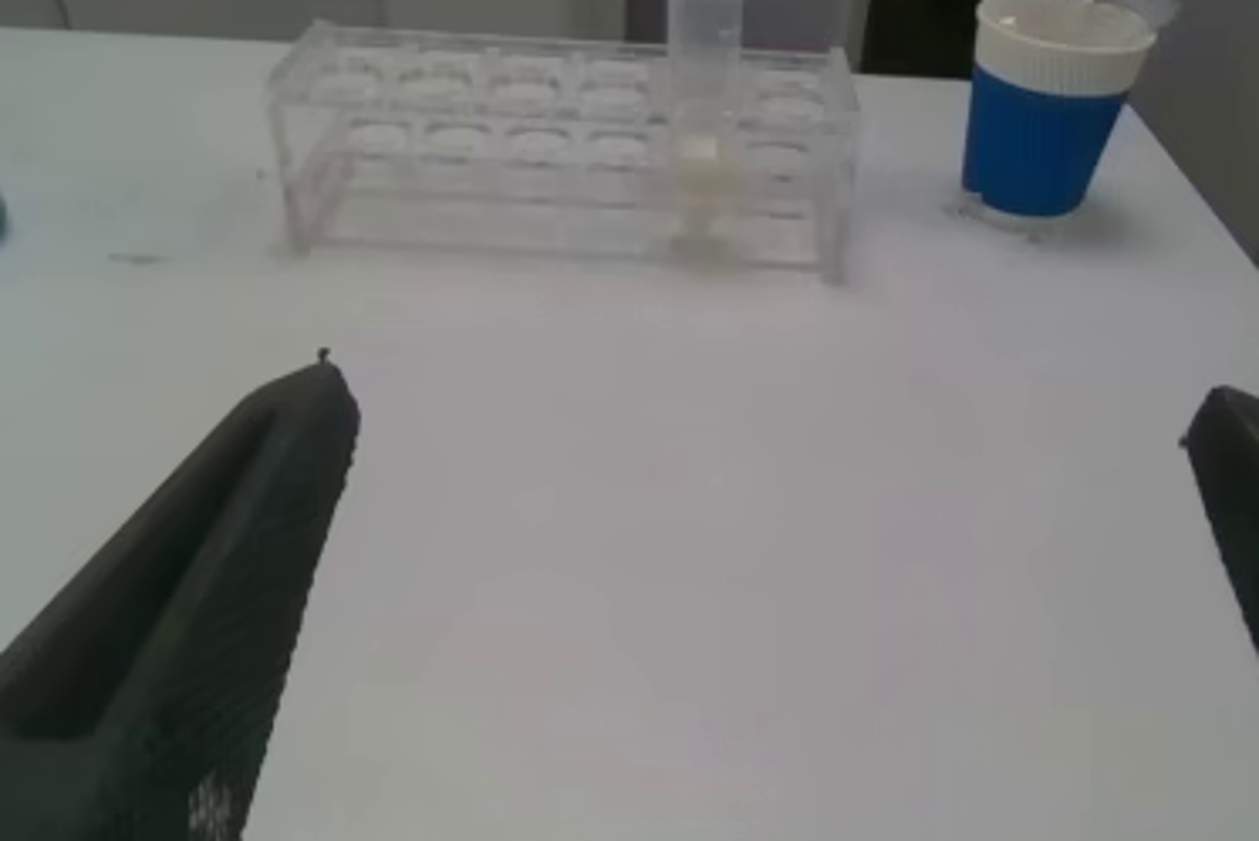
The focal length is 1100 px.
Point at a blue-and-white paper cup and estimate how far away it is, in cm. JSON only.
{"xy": [1061, 42], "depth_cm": 49.9}
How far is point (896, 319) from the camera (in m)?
0.46
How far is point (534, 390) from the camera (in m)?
0.41
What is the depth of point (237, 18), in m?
1.34
